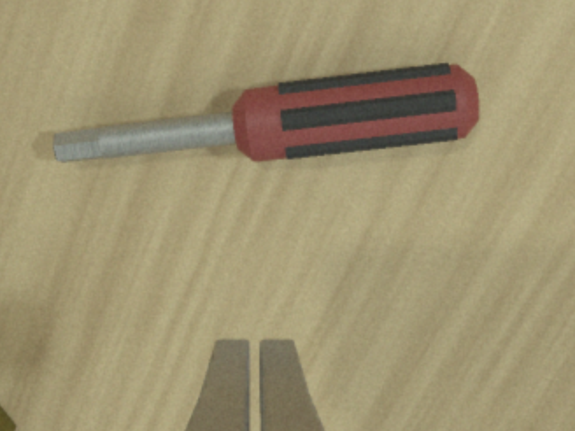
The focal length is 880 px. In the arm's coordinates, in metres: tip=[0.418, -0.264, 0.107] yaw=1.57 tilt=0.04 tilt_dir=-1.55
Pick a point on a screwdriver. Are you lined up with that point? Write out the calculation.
Screwdriver: pixel (305, 118)
Spot straight below the gripper: (272, 68)
Offset right in the image ≈ 0.007 m
Offset up in the image ≈ -0.005 m
Image right, in the arm's axes = (cos(yaw), sin(yaw)) = (cos(1.57), sin(1.57)) = (0.001, 1.000)
Image up, in the arm's axes = (-sin(yaw), cos(yaw)) = (-1.000, 0.001)
Move = offset right · image right + offset up · image up = 0.007 · (0.001, 1.000) + (-0.005) · (-1.000, 0.001) = (0.005, 0.007) m
New position = tip + move = (0.418, -0.264) + (0.005, 0.007) = (0.423, -0.257) m
Distance to move = √(0.005² + 0.007²) = 0.009 m
Lined up (within 0.02 m)? 0.009 < 0.02, so yes
